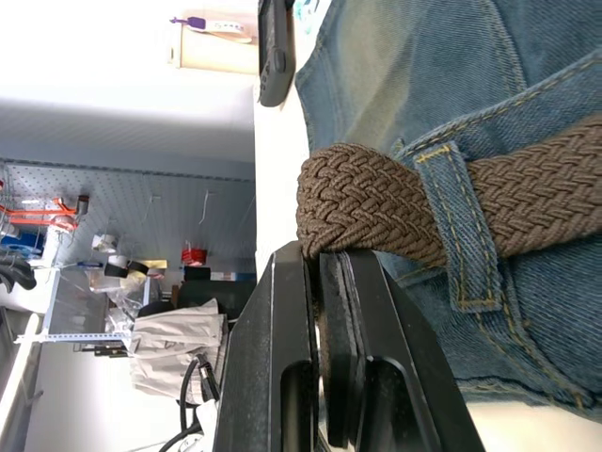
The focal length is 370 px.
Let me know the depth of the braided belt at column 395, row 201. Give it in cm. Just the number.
9.1
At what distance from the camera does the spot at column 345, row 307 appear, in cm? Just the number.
6.7
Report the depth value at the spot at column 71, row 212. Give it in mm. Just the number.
1001
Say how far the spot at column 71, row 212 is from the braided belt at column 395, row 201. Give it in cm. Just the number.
111.9
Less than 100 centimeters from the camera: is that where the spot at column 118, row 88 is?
Yes
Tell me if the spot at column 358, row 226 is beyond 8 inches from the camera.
No
